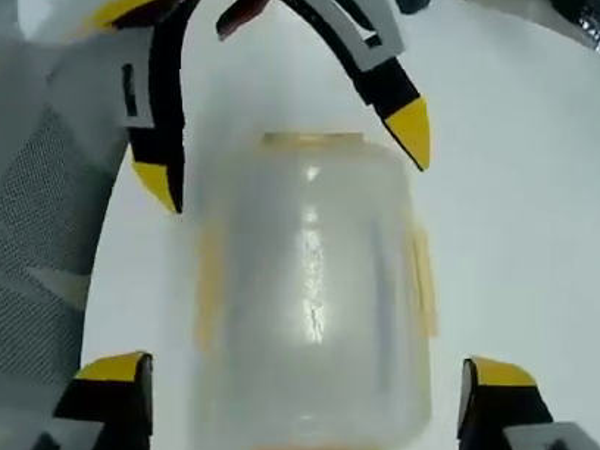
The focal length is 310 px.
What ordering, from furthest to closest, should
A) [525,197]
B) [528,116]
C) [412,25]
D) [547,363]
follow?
1. [412,25]
2. [528,116]
3. [525,197]
4. [547,363]

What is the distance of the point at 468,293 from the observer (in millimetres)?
212

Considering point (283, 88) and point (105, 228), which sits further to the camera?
point (283, 88)

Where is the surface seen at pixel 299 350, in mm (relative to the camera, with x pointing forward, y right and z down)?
(200, -1, 86)

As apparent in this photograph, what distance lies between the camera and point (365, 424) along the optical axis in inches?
6.95

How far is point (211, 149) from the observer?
272mm

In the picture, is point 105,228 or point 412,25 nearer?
point 105,228

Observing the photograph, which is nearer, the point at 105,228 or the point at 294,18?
the point at 105,228

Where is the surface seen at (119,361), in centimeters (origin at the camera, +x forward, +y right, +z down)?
(8.7, -6.2, 4.8)

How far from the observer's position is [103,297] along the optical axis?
8.40 inches

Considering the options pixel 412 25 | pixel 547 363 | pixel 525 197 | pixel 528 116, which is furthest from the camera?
pixel 412 25

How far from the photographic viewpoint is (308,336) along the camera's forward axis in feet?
0.669

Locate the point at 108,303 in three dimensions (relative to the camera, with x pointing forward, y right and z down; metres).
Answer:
(0.212, -0.155, 0.066)

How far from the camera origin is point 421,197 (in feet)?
0.813

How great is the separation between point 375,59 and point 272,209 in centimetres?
15.6

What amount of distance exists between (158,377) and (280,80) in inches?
12.05

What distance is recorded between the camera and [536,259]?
221 millimetres

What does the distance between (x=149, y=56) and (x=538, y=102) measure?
17.89 inches

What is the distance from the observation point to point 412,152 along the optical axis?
14.1cm

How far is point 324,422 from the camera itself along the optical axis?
0.584 ft

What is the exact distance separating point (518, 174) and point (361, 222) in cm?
18.4

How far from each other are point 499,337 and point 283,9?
1.617 ft

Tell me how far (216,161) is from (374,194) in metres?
0.140
